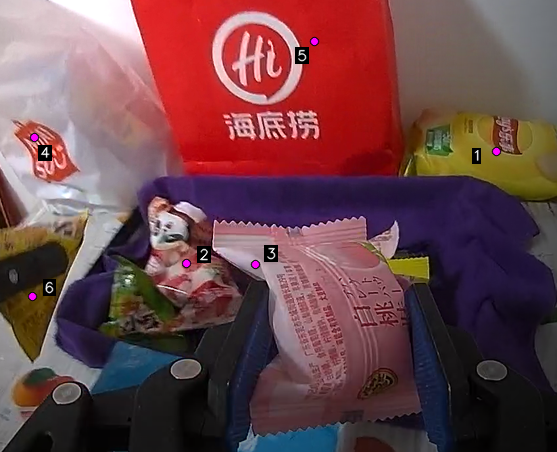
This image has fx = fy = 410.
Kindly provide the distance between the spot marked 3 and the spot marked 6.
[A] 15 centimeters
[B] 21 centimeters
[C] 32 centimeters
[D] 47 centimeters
A
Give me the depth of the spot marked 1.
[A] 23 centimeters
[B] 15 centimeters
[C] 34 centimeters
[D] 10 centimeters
C
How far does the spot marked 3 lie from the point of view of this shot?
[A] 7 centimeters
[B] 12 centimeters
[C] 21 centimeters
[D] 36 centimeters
B
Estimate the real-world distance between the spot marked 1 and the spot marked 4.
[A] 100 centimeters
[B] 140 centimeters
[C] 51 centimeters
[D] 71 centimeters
C
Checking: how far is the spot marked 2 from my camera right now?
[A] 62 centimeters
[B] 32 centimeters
B
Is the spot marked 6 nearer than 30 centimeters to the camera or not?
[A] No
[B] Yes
B
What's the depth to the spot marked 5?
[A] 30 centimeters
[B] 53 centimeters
A
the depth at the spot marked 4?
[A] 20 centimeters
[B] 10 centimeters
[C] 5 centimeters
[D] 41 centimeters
D
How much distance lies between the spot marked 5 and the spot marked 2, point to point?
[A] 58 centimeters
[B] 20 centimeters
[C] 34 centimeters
B
